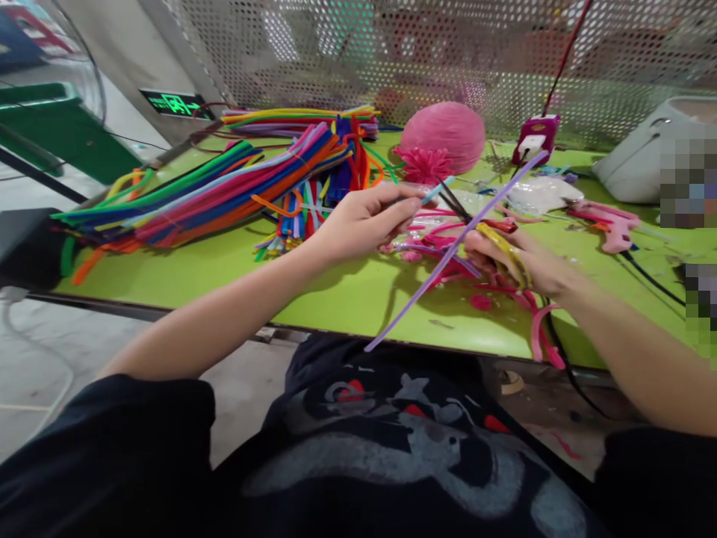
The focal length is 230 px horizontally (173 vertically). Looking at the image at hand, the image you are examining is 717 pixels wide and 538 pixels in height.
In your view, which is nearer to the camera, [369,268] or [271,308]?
[271,308]

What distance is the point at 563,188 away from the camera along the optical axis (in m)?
0.356

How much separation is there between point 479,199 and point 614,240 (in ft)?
0.698

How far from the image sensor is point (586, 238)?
1.051ft

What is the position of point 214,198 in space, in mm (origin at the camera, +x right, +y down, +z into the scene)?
(-183, -119, 332)

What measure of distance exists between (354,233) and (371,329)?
13.7cm

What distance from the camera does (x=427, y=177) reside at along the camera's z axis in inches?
15.60

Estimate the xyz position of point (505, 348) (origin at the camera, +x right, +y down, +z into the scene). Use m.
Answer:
(0.155, 0.111, 0.227)

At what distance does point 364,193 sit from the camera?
0.207m

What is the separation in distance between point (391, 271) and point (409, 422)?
20.1 cm

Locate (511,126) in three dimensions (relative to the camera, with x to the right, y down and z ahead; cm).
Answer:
(36.7, -45.1, 52.0)

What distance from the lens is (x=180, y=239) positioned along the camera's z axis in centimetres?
33.7

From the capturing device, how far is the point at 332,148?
346 mm

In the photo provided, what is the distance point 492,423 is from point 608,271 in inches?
12.12

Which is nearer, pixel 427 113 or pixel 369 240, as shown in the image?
pixel 369 240

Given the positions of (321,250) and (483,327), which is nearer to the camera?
(321,250)

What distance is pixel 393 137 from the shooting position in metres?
0.522

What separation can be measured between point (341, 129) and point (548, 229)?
1.460 ft

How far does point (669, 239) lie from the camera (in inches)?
12.39

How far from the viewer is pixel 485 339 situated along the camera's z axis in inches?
9.28

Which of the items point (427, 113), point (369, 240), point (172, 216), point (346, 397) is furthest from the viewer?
point (427, 113)

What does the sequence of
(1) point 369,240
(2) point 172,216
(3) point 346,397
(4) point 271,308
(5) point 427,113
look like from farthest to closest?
(5) point 427,113 > (2) point 172,216 > (3) point 346,397 > (4) point 271,308 > (1) point 369,240

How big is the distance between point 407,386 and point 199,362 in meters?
0.231
